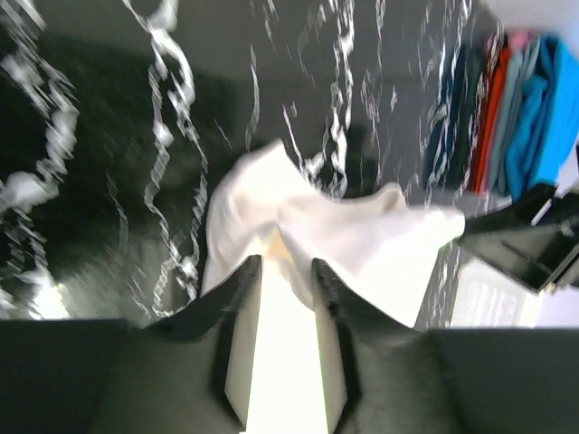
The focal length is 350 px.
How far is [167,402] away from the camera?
48 millimetres

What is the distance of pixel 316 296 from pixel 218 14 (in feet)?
0.45

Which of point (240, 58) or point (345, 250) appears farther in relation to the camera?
point (345, 250)

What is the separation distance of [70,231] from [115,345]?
12.6 centimetres

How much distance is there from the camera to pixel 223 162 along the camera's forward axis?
0.18 m

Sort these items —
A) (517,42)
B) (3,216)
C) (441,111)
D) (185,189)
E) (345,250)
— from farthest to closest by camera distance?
(517,42)
(441,111)
(345,250)
(185,189)
(3,216)

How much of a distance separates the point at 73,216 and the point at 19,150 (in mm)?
30

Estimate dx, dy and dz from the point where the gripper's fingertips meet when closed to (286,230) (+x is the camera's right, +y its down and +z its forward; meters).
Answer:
(0.000, -0.014, 0.034)

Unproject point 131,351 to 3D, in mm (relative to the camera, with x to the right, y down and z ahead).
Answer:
(-17, 14, 37)

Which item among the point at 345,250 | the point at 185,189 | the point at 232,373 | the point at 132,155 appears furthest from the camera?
the point at 345,250

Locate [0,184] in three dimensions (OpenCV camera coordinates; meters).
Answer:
(-0.099, -0.012, 0.119)

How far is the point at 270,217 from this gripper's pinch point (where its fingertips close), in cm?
6.3

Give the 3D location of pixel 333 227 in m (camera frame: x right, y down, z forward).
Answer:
(0.029, 0.005, 0.240)

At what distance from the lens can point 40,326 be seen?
3.5cm

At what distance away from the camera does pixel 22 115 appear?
0.12 m

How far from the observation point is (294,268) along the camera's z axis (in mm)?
182

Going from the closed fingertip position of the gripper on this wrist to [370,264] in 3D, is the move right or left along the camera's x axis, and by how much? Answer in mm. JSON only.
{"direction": "right", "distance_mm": 53}

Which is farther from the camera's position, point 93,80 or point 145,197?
point 145,197

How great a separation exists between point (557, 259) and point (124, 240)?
13.59 inches

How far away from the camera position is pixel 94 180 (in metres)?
0.14

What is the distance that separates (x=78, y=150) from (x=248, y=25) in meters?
0.10

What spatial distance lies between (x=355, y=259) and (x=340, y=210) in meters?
0.05

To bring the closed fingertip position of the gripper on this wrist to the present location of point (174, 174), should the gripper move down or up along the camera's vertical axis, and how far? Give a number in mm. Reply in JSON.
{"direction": "up", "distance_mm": 41}

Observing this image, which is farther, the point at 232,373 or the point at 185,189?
the point at 185,189

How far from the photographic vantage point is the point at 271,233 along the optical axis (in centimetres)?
18.3

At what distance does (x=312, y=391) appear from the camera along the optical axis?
0.28m

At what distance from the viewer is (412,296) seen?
0.952ft
